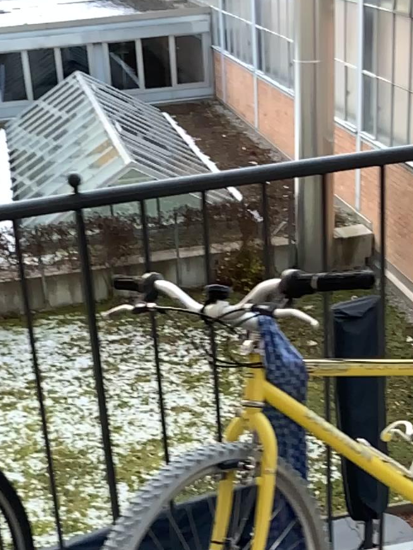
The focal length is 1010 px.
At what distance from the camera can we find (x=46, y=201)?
1.91m

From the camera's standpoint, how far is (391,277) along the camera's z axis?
2.20 metres

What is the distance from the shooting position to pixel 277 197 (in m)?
2.06

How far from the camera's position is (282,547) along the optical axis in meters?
2.11

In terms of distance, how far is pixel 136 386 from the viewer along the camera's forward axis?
206 centimetres

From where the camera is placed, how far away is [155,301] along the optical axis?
6.40 feet

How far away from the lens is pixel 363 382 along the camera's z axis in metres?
2.21

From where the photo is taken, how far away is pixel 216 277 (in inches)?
74.8

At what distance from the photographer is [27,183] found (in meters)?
1.97

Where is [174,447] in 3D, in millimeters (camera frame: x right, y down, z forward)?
(-63, 339, 1954)
